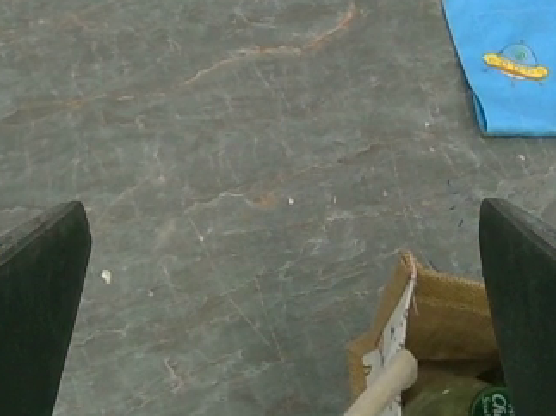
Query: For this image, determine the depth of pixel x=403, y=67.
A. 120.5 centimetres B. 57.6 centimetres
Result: B.
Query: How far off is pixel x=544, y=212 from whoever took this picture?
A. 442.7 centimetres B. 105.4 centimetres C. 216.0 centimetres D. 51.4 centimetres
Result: D.
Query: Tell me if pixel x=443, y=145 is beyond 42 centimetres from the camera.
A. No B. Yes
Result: B.
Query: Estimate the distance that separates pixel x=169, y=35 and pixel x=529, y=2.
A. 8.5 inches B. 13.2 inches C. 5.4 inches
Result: B.
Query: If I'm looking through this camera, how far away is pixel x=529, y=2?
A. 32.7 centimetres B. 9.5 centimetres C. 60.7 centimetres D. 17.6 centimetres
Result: C.
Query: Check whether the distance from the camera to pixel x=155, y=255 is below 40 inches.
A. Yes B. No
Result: A.
